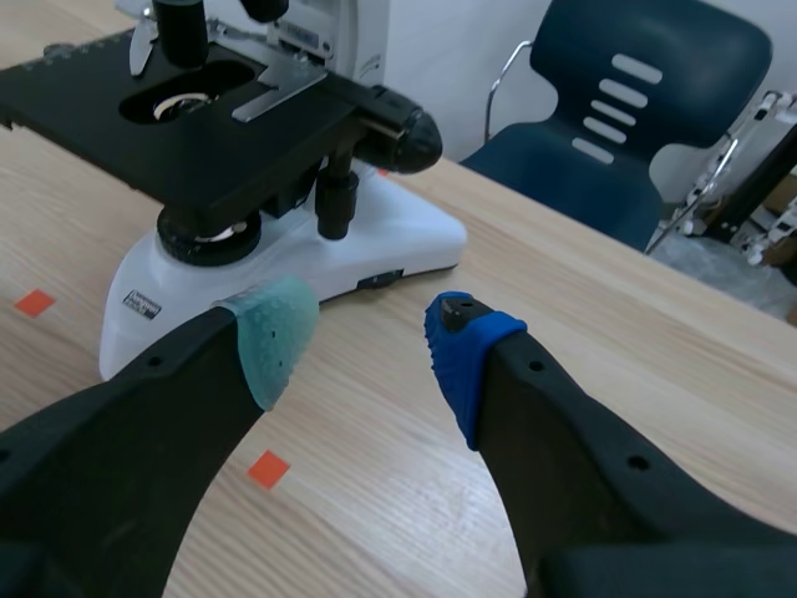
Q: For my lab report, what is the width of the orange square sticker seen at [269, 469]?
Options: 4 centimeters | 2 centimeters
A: 2 centimeters
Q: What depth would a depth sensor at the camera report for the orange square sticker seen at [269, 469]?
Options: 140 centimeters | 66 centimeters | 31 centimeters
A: 31 centimeters
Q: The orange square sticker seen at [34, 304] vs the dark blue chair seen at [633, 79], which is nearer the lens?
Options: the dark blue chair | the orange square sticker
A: the orange square sticker
